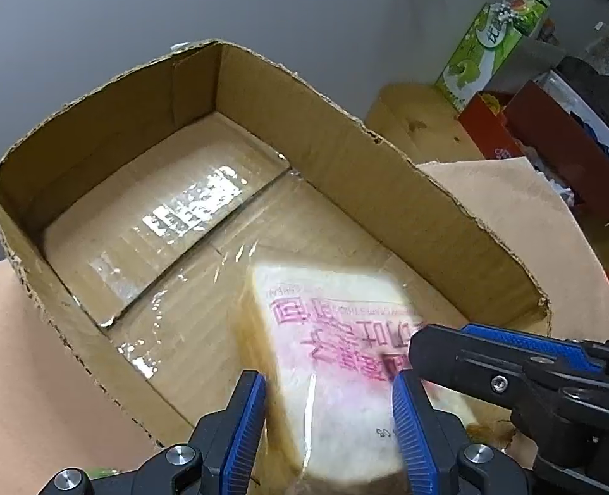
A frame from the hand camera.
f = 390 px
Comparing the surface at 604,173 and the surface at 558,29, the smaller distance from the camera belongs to the surface at 604,173.
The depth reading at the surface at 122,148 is 8.5 in.
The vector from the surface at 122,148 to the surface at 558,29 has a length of 39.0 in.
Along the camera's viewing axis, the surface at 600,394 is 2.3 in out.
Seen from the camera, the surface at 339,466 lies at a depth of 4.0 in.
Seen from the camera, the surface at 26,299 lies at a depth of 7.0 in.
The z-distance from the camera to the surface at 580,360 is 4.1 in.
